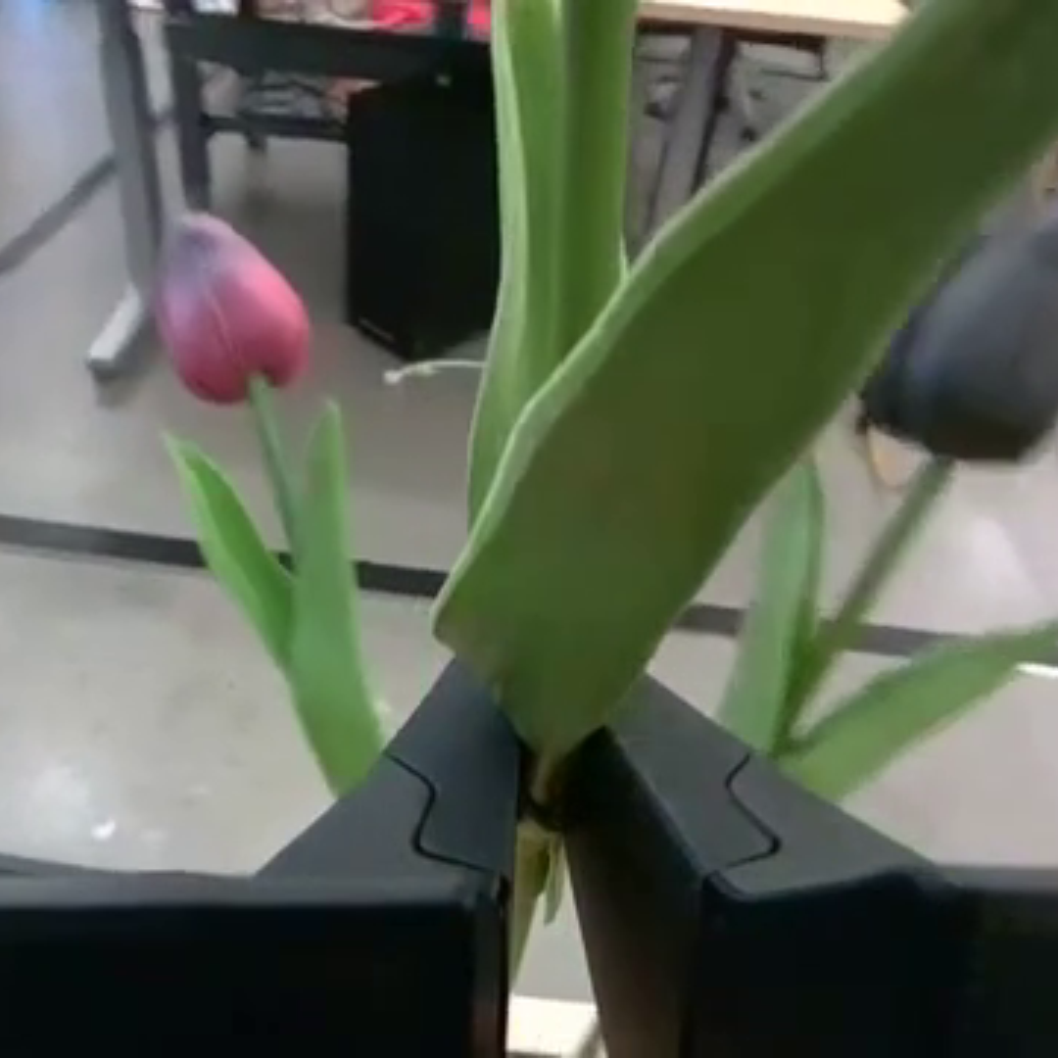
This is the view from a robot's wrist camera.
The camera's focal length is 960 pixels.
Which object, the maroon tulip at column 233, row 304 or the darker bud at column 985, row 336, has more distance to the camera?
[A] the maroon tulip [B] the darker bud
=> A
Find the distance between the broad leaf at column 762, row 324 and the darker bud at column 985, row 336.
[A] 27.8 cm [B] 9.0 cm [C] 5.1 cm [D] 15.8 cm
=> B
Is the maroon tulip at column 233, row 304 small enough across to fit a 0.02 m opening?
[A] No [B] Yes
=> A
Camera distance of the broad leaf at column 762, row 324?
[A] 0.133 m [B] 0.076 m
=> B
